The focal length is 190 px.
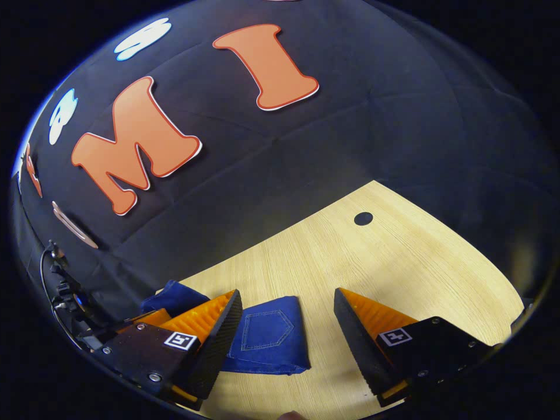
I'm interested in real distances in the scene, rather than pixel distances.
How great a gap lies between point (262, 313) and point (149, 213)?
43.4 cm

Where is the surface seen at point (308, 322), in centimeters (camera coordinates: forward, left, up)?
(31.4, -5.9, -26.2)

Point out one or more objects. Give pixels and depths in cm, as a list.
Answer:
- tabletop [410, 256]: 32.1 cm
- jeans [269, 341]: 28.3 cm

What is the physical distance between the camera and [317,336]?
278 millimetres

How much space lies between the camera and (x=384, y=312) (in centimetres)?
9.0

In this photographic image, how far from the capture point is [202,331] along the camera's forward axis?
80 millimetres

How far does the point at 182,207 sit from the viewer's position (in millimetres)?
467

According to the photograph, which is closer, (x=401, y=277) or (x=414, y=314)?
(x=414, y=314)

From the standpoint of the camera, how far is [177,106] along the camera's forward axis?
0.310 meters

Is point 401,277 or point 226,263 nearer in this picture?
point 401,277

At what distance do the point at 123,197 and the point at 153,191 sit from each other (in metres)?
0.107

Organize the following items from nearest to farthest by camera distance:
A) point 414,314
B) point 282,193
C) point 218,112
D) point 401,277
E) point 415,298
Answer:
1. point 414,314
2. point 415,298
3. point 401,277
4. point 218,112
5. point 282,193

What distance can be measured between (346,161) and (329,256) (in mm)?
316

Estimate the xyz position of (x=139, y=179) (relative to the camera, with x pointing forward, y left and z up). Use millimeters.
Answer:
(375, 362, 92)

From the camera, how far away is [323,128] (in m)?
0.435

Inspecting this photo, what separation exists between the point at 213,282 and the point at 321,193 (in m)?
0.506

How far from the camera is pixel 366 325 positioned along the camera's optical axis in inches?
3.17

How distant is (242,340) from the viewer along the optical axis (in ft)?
1.008
